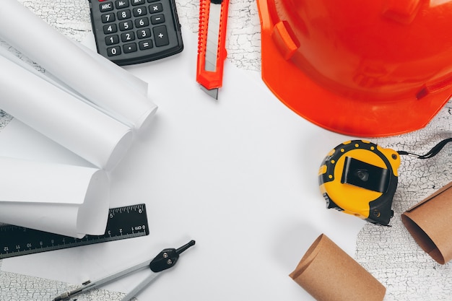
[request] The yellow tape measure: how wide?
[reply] 0.072 meters
